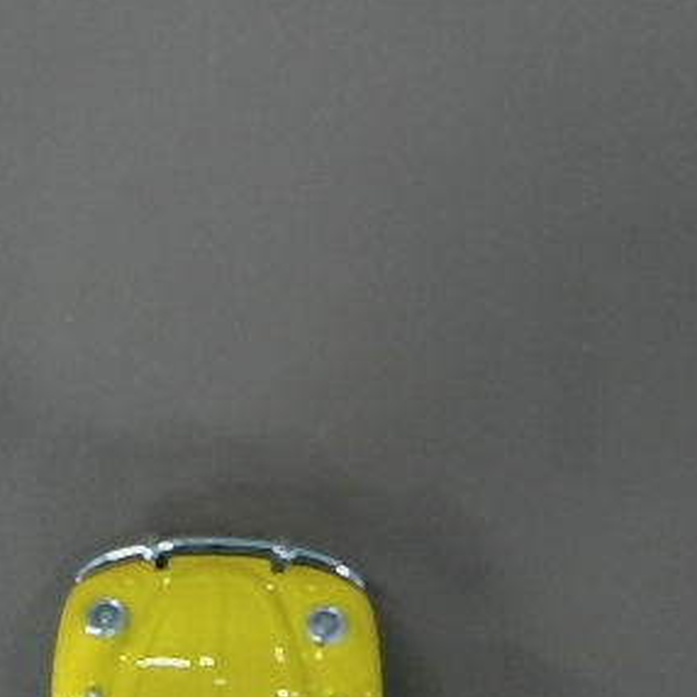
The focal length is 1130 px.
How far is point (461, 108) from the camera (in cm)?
17.1
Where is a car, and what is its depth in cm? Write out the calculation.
Position in the image: (215, 656)
Endpoints: (54, 662), (378, 662)
Size in pixels = 378 - 54 = 324 px
Actual size ≈ 4.6 cm
Depth = focal length * actual size / size in pixels = 1130 * 4.6 / 324 = 16.0 cm
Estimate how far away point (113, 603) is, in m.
0.164
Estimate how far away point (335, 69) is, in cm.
17.1
